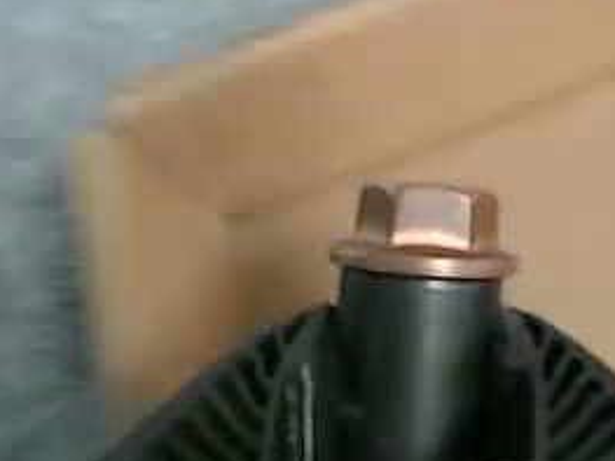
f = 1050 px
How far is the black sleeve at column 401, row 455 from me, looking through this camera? 11.8 centimetres.
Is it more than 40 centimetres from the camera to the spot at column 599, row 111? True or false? False.
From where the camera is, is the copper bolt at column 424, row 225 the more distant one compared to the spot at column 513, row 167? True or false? False.
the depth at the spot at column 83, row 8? 23.9 centimetres.
